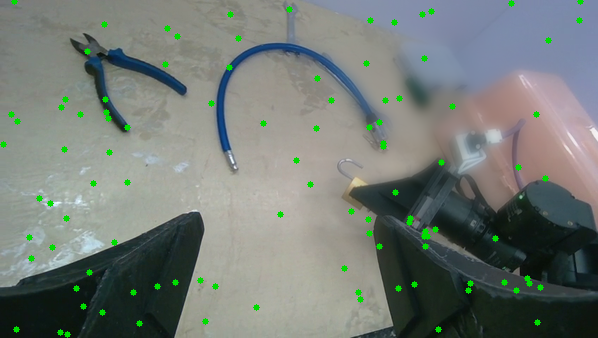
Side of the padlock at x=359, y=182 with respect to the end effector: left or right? right
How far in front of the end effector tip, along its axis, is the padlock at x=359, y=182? 18.7 cm
